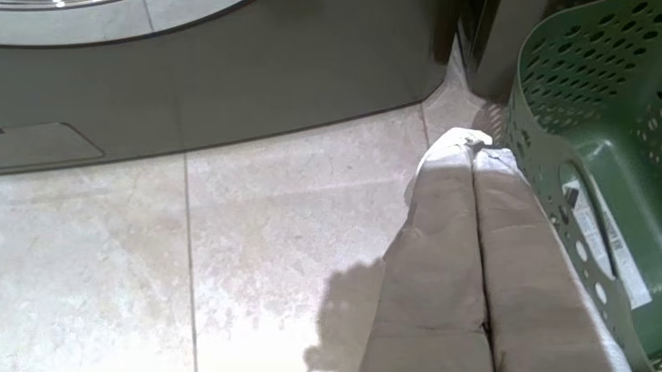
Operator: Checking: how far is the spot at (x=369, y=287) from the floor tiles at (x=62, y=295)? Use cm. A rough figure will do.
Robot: 37
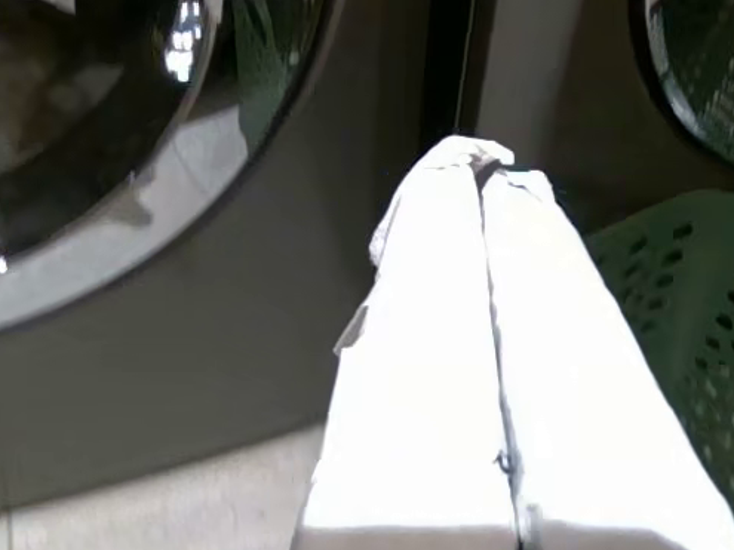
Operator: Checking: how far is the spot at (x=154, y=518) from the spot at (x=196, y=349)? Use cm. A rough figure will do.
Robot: 21
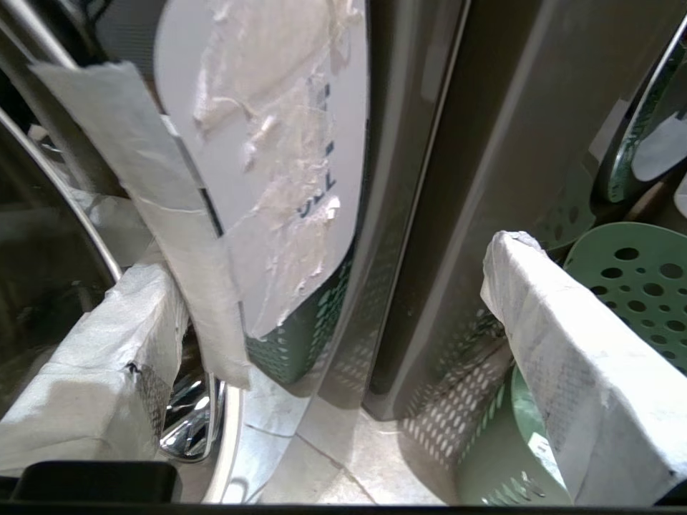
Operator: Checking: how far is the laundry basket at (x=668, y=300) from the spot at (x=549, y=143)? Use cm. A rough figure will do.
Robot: 33
